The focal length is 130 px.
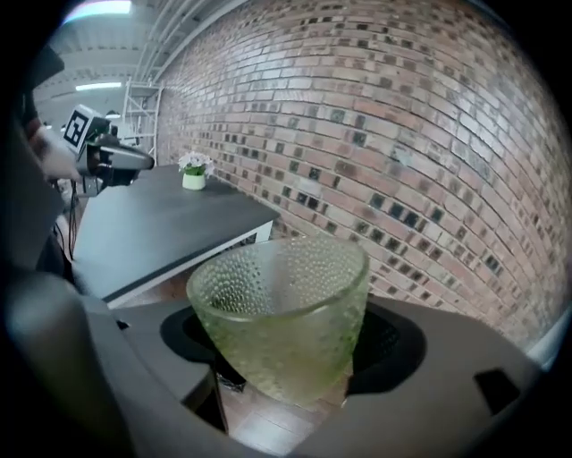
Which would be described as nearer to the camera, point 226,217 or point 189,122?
point 226,217

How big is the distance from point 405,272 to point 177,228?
0.889m

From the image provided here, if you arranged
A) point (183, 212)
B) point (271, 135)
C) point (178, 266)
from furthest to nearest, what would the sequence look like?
point (271, 135)
point (183, 212)
point (178, 266)

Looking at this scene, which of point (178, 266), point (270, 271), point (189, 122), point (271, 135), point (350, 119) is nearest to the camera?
point (270, 271)

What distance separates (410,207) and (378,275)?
0.312 meters

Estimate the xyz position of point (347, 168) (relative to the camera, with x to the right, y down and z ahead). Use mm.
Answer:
(224, -212, 453)

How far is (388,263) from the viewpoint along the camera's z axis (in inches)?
18.53

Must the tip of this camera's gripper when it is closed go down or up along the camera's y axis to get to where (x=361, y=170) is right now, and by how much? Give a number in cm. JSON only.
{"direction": "up", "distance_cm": 25.3}

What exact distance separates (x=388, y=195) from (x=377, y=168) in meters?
0.102

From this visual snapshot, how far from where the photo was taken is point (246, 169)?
0.706 m

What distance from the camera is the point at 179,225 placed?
39.7cm

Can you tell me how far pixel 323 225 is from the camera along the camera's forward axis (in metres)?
0.580

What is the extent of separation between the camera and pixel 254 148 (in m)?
0.634

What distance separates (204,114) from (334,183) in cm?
109.6

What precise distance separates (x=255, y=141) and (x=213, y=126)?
1.487 ft

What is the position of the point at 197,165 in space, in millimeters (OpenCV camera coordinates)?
(-454, -312, 582)

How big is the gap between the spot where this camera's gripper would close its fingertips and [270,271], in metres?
0.023

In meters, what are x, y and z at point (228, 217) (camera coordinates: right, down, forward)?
(-0.237, -0.033, 0.520)

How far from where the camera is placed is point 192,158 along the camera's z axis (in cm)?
55.5

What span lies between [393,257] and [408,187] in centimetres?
27.5

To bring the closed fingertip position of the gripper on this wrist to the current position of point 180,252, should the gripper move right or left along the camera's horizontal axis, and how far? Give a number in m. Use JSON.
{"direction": "left", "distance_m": 0.290}

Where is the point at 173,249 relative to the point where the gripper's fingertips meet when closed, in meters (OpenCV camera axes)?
(-0.316, 0.013, 0.209)

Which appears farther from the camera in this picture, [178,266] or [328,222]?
[328,222]

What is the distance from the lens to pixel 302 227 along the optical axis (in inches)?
25.15

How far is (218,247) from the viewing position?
1.356 ft

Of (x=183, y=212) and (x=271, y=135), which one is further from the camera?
(x=271, y=135)

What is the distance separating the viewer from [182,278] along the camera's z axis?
94.2 cm
